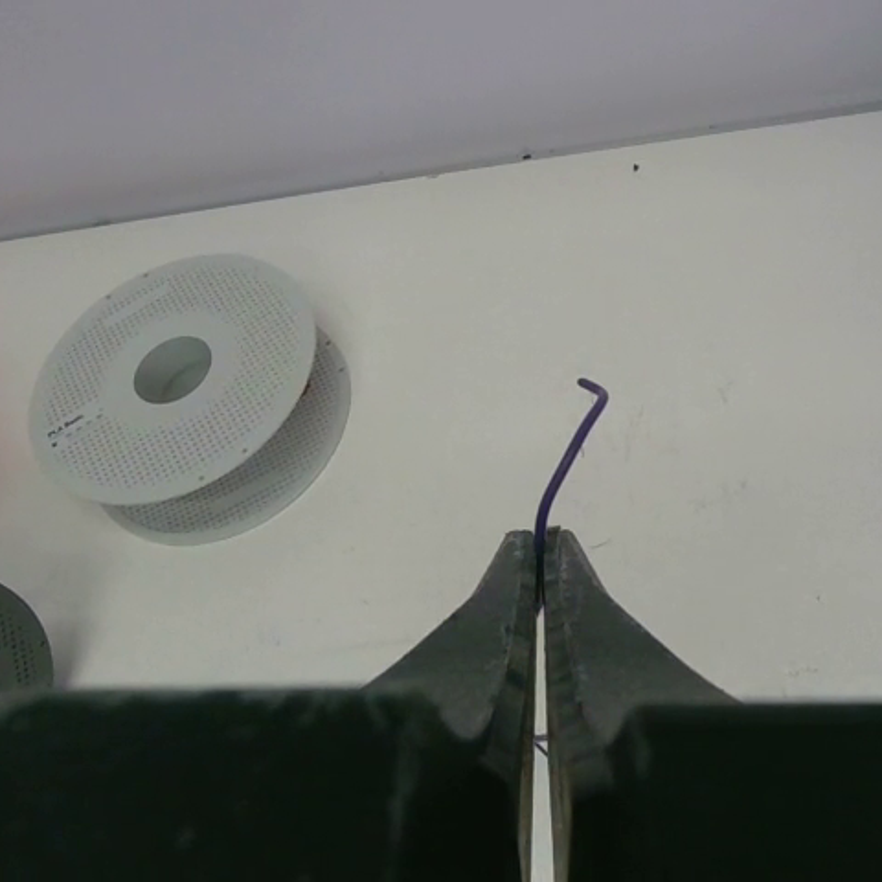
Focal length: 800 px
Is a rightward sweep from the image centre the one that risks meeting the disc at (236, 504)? no
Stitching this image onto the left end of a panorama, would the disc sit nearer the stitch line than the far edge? no
